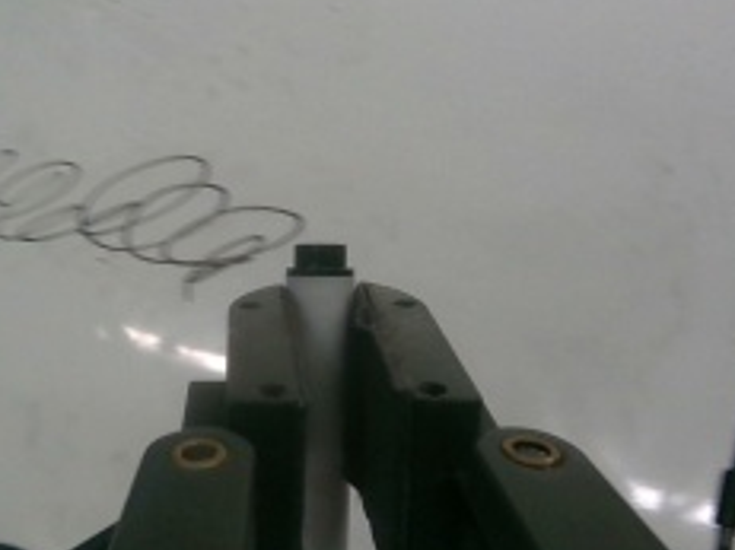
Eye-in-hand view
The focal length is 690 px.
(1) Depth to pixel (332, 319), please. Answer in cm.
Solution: Maybe 10.5 centimeters.
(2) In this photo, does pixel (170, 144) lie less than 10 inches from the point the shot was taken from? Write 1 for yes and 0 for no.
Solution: 1
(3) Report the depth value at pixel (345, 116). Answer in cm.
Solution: Estimated at 20.9 centimeters.
